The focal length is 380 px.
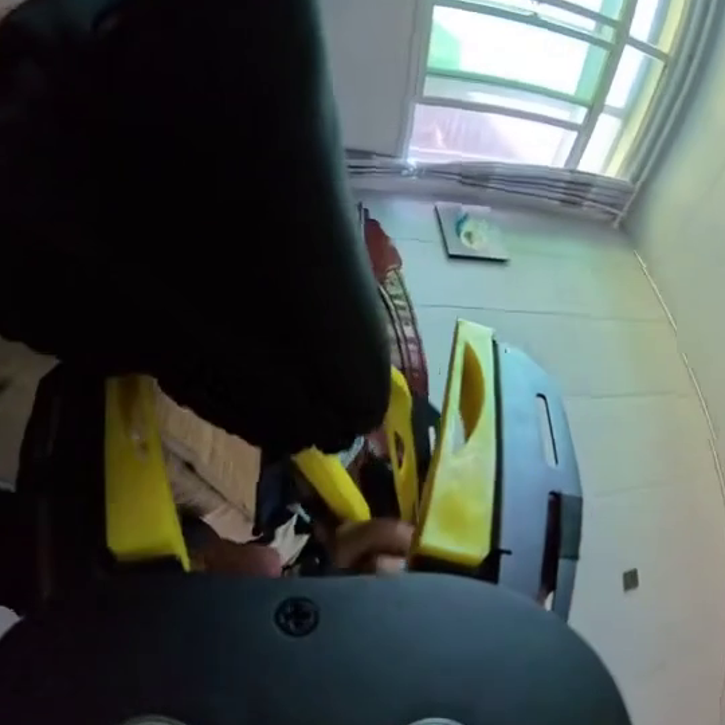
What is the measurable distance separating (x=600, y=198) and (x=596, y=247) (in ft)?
1.84

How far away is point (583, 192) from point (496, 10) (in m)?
1.85

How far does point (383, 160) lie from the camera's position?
2.78m

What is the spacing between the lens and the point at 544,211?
3.17 metres

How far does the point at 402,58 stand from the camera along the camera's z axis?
2064 millimetres

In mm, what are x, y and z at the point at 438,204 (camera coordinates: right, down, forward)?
(670, -1305, 2999)

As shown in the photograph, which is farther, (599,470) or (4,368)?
(599,470)

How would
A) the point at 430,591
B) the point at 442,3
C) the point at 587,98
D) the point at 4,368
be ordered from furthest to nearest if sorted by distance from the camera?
the point at 587,98 > the point at 442,3 > the point at 4,368 > the point at 430,591

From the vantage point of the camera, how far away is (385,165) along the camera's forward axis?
279.3cm

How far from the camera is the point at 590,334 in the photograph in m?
2.56

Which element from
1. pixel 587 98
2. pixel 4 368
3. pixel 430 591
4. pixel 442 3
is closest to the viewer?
pixel 430 591

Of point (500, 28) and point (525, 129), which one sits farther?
point (525, 129)

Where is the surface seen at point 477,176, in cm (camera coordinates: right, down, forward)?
(101.2, -152.2, 289.1)

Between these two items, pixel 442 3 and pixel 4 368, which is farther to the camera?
pixel 442 3

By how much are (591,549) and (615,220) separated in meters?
3.07

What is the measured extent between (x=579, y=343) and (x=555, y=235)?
109.4 centimetres

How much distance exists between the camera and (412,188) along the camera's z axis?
299.7cm

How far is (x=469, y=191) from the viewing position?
3.02 m

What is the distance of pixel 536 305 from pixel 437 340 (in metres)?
0.88

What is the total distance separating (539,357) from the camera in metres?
2.40

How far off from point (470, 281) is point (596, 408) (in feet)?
4.07

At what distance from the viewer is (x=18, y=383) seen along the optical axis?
0.531ft

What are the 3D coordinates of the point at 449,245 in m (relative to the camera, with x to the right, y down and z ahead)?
(0.675, -0.873, 2.763)
